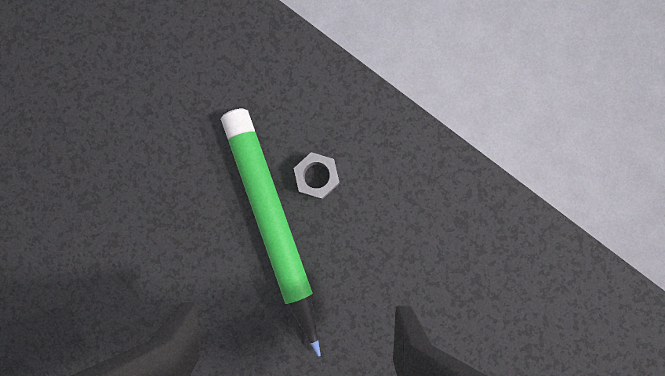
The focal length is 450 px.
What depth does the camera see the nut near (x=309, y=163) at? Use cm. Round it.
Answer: 21 cm
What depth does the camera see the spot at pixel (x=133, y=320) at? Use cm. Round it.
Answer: 22 cm
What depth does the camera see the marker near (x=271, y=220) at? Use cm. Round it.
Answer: 21 cm
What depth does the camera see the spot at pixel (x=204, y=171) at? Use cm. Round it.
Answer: 22 cm
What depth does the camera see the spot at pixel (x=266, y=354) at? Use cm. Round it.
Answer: 21 cm
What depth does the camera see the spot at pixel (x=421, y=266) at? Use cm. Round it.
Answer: 22 cm
